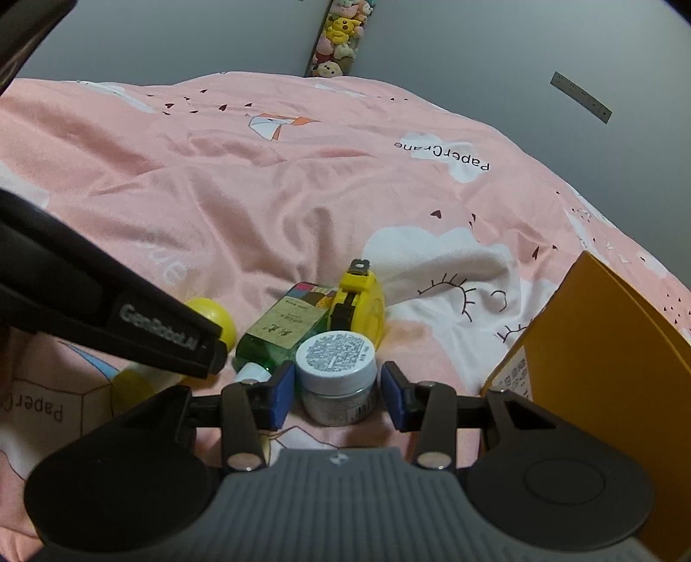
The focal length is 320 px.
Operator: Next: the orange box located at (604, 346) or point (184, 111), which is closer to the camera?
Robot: The orange box located at (604, 346)
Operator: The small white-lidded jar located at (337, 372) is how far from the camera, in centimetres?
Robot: 12.7 cm
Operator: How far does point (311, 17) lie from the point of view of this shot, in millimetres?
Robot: 1476 mm
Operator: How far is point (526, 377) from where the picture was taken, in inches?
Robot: 5.9 in
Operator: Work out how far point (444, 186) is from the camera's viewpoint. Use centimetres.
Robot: 44.4 cm
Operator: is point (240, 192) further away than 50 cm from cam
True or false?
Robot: False
